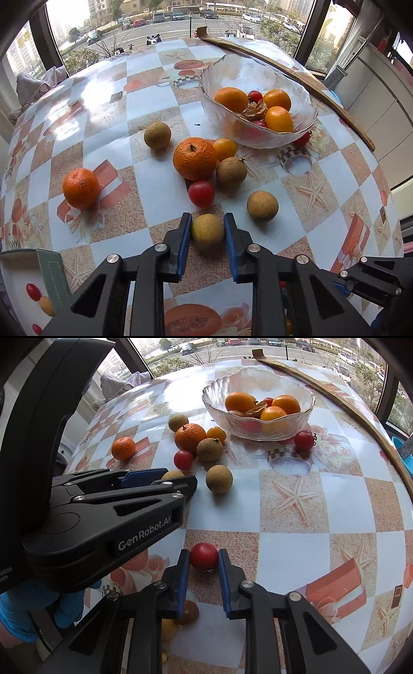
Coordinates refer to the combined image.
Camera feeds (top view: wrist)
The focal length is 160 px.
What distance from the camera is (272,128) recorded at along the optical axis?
14.4cm

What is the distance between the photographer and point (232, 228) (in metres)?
0.100

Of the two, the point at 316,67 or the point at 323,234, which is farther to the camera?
the point at 316,67

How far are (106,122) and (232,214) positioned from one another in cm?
18.5

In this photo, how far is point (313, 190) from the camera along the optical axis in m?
0.145

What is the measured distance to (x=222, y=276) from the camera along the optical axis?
0.363 ft

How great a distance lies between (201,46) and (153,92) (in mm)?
187

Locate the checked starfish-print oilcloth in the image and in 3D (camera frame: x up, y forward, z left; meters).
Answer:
(160, 186), at (-0.009, 0.139, 0.043)

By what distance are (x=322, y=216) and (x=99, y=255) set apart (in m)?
0.225

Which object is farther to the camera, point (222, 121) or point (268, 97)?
point (268, 97)

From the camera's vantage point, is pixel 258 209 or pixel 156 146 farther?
pixel 156 146

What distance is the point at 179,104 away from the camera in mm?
181

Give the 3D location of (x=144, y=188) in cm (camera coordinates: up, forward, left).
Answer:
(-1.0, 13.7, 5.9)

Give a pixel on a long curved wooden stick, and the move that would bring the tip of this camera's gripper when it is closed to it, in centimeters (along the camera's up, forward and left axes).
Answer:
(297, 75), offset (22.5, 9.0, -16.8)

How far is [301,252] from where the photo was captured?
0.119 metres

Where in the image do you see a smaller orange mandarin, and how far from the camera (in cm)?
(81,188), 10.4 cm

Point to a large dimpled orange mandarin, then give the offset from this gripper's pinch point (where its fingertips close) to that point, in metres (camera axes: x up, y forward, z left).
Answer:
(195, 158), offset (0.048, -0.011, 0.009)

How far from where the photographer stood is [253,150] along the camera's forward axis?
160 millimetres

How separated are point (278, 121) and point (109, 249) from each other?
0.199 m

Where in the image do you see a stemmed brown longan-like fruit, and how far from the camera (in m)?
[232,171], 0.124 m

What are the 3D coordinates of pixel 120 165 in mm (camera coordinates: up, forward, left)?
(12, 144, 89)

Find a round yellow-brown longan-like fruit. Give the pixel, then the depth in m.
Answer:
(207, 231), 0.103 m

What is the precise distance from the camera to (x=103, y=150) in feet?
0.492
